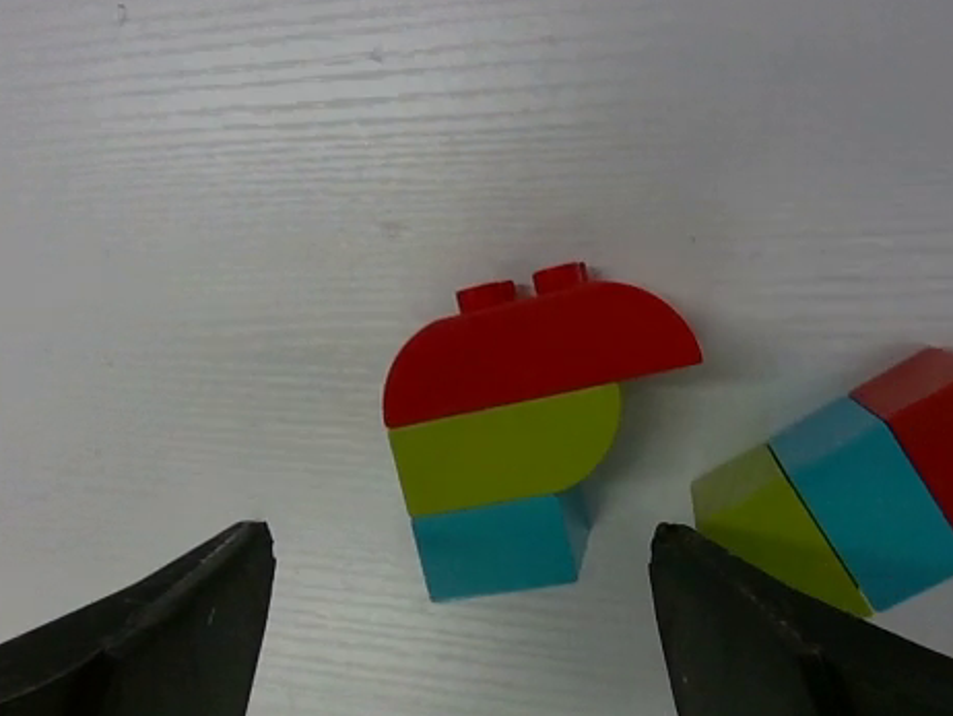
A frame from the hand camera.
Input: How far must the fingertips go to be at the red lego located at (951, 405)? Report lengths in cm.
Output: 9.0cm.
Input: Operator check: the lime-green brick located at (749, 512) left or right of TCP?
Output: Right.
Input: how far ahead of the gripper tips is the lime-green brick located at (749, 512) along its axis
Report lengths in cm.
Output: 0.6cm.
